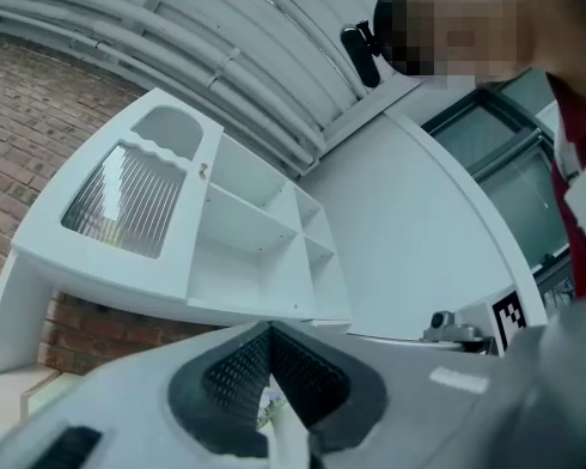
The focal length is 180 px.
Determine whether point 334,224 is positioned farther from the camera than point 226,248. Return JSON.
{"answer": true}
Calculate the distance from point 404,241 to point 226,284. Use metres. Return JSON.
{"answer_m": 1.02}
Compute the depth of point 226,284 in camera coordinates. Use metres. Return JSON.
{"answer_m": 0.62}
